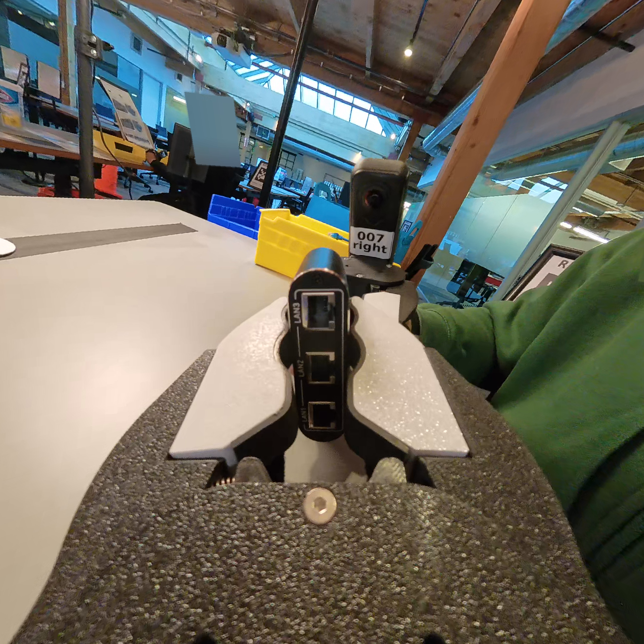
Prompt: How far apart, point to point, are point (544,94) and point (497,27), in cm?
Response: Measured in 3D, the distance from point (544,94) to point (497,27) is 99.9 cm.

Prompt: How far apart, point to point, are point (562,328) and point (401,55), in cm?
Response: Measured in 3D, the distance from point (562,328) to point (401,55) is 625.8 cm.

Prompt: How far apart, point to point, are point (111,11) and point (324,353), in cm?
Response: Measured in 3D, the distance from point (111,11) to point (324,353) is 827.7 cm.

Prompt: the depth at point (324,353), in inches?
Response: The distance from the camera to point (324,353) is 3.9 in.

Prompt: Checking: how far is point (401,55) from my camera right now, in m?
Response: The estimated depth of point (401,55) from the camera is 4.530 m.

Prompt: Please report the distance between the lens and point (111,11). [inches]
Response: Point (111,11) is at a depth of 191.6 in.

